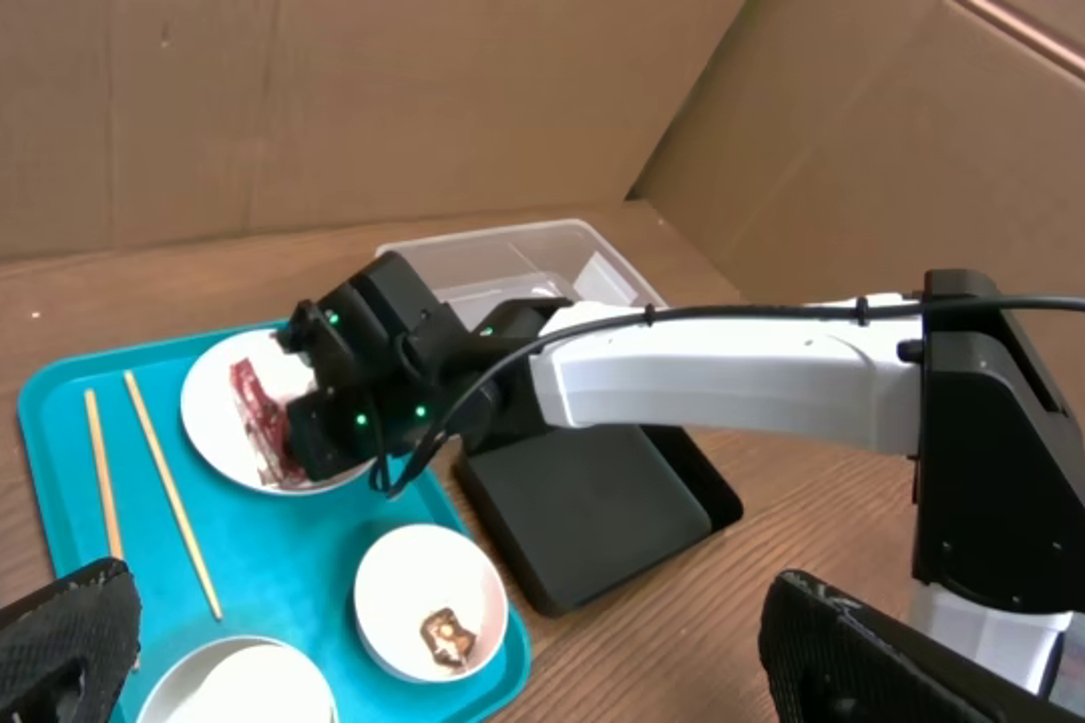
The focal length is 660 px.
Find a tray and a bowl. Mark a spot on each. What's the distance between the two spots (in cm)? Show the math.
Tray: pixel (282, 543), depth ~ 53.0 cm
Bowl: pixel (424, 573), depth ~ 52.8 cm
Gap in the image plane ~ 11.8 cm
Depth gap = 53.0 - 52.8 = 0.2 cm
Total distance = sqrt(gap in the image plane**2 + depth gap**2) = sqrt(11.8**2 + 0.2**2) = 11.8 cm
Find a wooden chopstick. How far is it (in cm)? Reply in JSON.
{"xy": [131, 382], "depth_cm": 57.9}
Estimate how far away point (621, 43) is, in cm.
83.3
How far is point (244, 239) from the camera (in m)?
0.757
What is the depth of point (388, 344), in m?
0.426
